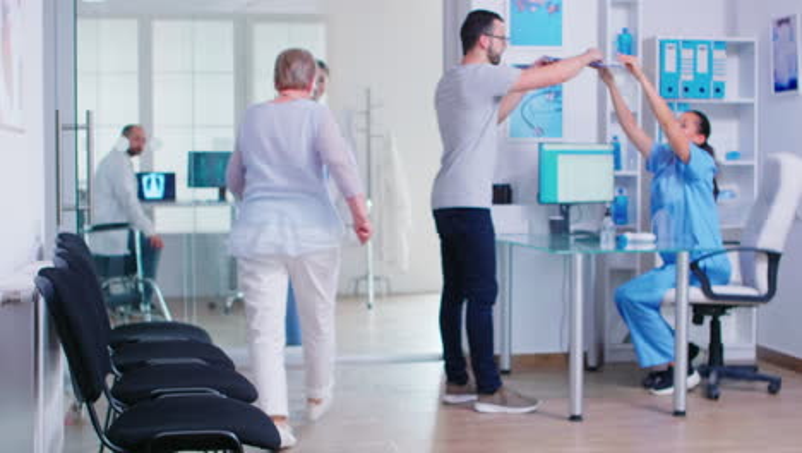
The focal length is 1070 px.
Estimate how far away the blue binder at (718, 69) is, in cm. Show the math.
Opposite edges: (719, 40), (719, 99)
Real span: about 32.9 cm
Apparent span = 99 - 40 = 59 px
Depth = focal length * real span / apparent span = 1070 * 32.9 / 59 = 596.7 cm
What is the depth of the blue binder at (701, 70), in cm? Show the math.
Opposite edges: (702, 42), (702, 98)
Real span: about 31.7 cm
Apparent span = 98 - 42 = 56 px
Depth = focal length * real span / apparent span = 1070 * 31.7 / 56 = 605.7 cm
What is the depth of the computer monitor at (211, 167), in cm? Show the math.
Opposite edges: (186, 169), (227, 169)
Real span: about 22.7 cm
Apparent span = 227 - 186 = 41 px
Depth = focal length * real span / apparent span = 1070 * 22.7 / 41 = 592.4 cm
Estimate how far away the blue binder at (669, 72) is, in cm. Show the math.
Opposite edges: (670, 38), (669, 99)
Real span: about 33.5 cm
Apparent span = sqrt((670 - 669)^2 + (99 - 38)^2) = 61 px
Depth = focal length * real span / apparent span = 1070 * 33.5 / 61 = 587.6 cm
